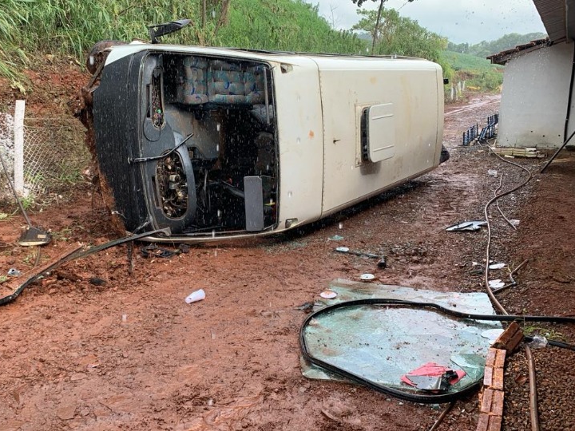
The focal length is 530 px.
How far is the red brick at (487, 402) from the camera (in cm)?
284.4
